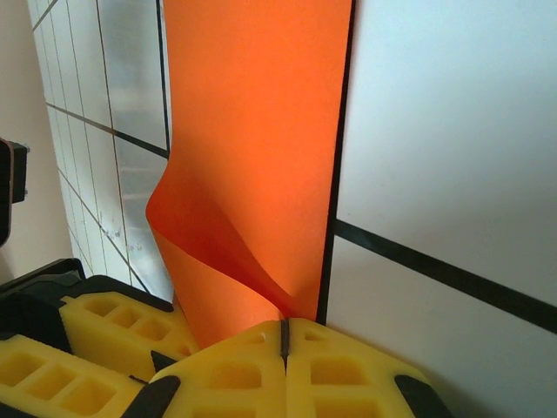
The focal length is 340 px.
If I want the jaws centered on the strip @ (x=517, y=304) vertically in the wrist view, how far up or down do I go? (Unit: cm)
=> 3.7 cm up
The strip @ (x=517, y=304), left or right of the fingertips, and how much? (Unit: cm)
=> 3.4 cm to the right
